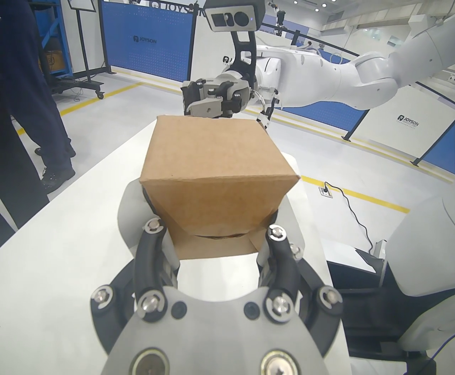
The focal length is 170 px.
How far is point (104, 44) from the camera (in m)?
2.676
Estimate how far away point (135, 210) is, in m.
0.095
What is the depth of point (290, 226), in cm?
9.8
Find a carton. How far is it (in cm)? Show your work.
Pixel: (214, 170)
Edge pixels: (142, 185), (287, 192)
Size in the image = √((287 - 142)² + (192 - 185)²) = 145 px
True size ≈ 7.5 cm
Depth = focal length × true size / size in the image = 170 × 7.5 / 145 = 8.8 cm
